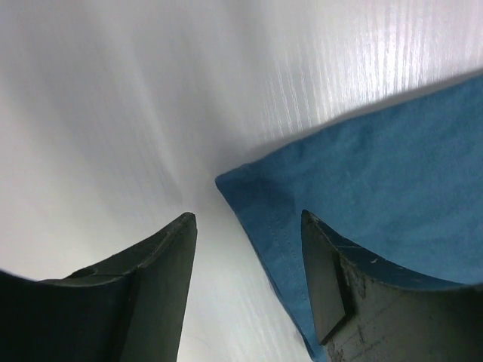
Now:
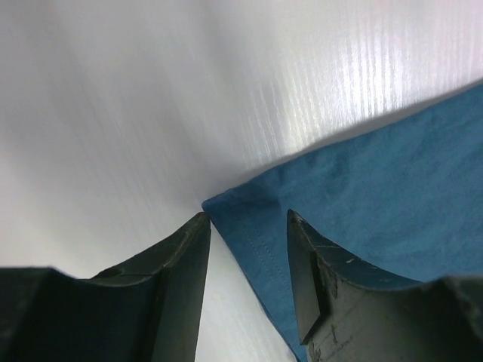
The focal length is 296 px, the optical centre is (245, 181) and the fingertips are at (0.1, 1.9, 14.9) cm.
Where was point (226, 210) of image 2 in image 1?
[240, 187]
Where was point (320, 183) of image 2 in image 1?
[341, 159]
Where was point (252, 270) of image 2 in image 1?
[262, 243]
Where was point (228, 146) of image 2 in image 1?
[246, 115]
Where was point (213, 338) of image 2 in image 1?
[220, 312]
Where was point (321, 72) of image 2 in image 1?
[354, 35]
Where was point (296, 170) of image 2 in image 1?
[317, 144]
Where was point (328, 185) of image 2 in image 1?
[349, 162]
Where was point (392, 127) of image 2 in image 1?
[423, 99]
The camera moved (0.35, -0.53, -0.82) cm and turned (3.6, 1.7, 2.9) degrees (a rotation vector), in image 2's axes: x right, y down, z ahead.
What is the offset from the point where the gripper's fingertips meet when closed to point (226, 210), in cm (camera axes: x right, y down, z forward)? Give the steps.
In image 1: (240, 187)
Lens distortion: small
Without the rotation = (240, 187) rotated by (-3.6, -1.7, -2.9) degrees = (232, 206)
Disparity in x = 232 - 226 = 6 px, too small to triangulate
Depth: about 15.8 cm
Right of the camera = (x - centre x) * depth / focal length = (226 - 245) * 15.8 / 296 = -1.0 cm
Down from the camera = (y - centre y) * depth / focal length = (210 - 181) * 15.8 / 296 = 1.5 cm
Offset = (right, down, depth) - fingertips = (-1.0, 1.5, 15.8) - (0.1, 1.9, 14.9) = (-1.1, -0.4, 0.9) cm
Would closing now pinch that exact spot? maybe
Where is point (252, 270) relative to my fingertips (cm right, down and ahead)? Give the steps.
In image 1: (262, 243)
Lens distortion: small
Without the rotation = (262, 243) rotated by (-3.6, -1.7, -2.9) degrees = (257, 262)
Disparity in y = 262 - 270 = -8 px, too small to triangulate
Depth: about 17.5 cm
Right of the camera = (x - centre x) * depth / focal length = (252 - 245) * 17.5 / 296 = 0.4 cm
Down from the camera = (y - centre y) * depth / focal length = (270 - 181) * 17.5 / 296 = 5.3 cm
Offset = (right, down, depth) - fingertips = (0.4, 5.3, 17.5) - (0.1, 1.9, 14.9) = (0.3, 3.4, 2.6) cm
Would closing now pinch that exact spot? no
